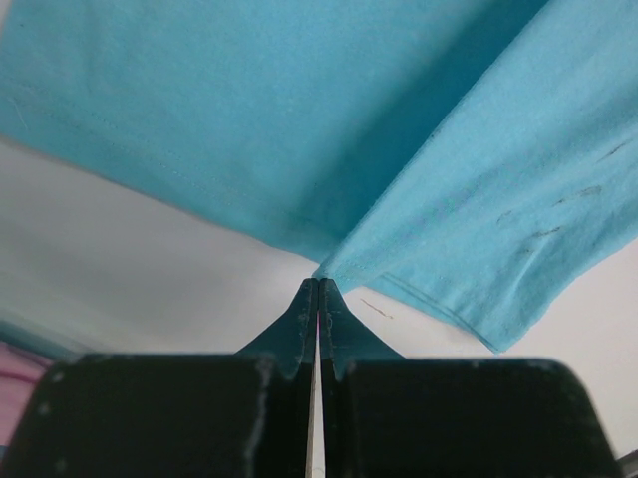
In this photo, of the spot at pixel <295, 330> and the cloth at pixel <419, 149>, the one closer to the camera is the spot at pixel <295, 330>.
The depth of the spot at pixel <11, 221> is 16 cm.
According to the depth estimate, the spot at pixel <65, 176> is 16 cm from the camera.
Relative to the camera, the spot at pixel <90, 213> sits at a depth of 16 cm.
